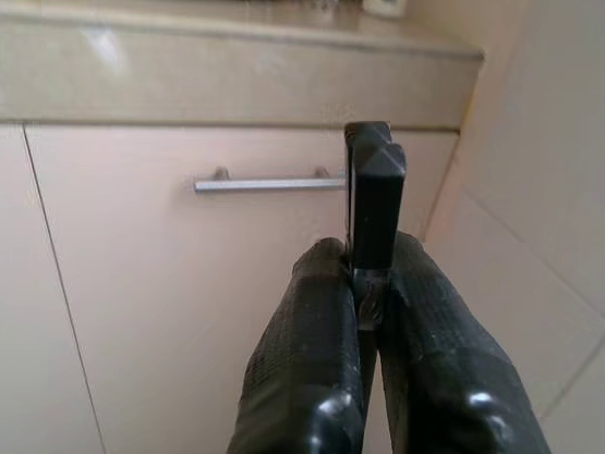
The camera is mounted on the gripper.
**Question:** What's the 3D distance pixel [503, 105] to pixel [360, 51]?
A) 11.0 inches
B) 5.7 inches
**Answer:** B)

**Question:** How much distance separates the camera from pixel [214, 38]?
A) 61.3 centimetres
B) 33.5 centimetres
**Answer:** B)

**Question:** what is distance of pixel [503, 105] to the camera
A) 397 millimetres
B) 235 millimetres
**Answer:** A)

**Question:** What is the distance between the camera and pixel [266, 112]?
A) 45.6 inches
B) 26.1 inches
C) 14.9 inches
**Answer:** C)

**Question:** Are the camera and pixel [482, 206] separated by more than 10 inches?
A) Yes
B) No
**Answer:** A)

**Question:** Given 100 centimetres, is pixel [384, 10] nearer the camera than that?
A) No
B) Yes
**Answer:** B)

